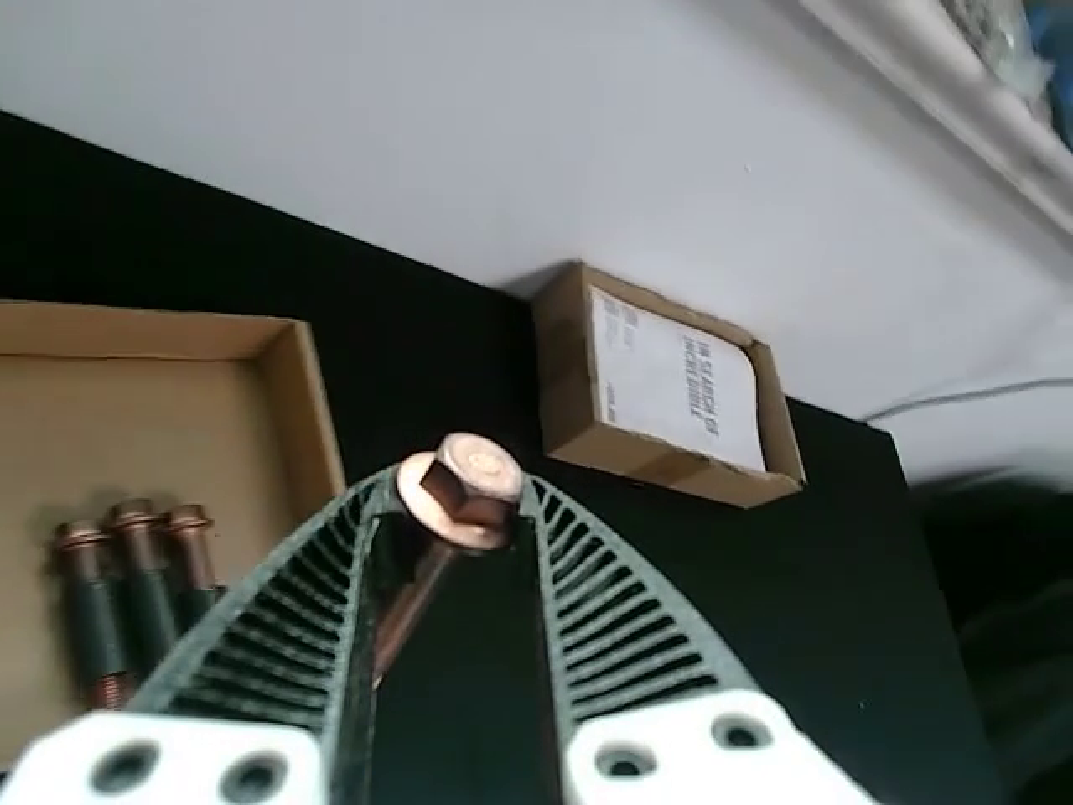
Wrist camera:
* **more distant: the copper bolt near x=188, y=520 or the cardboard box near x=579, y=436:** The cardboard box
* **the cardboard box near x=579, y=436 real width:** 0.115m
